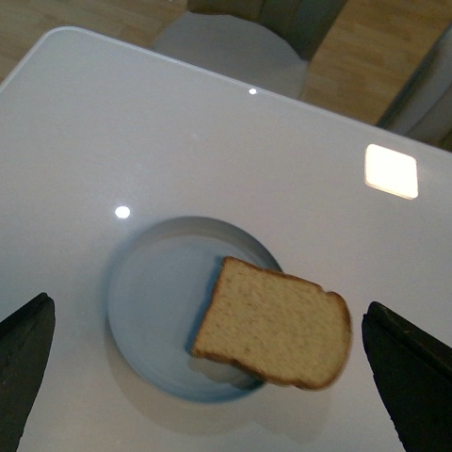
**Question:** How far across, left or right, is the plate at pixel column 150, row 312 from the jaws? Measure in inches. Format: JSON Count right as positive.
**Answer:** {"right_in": -1.3}

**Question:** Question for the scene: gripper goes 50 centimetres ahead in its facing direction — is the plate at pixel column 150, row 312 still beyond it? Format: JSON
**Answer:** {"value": false}

